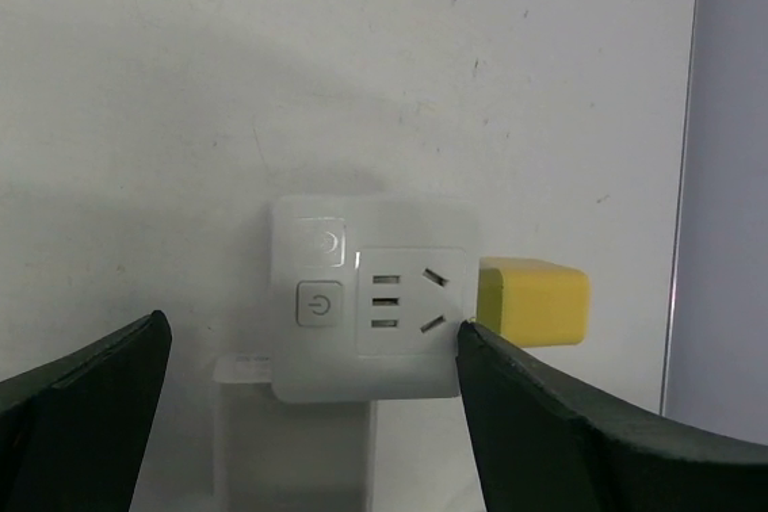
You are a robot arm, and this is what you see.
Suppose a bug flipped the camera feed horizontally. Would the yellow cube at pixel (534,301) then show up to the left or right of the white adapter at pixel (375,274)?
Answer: left
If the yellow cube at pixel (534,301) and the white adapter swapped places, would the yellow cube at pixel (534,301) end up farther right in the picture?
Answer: no
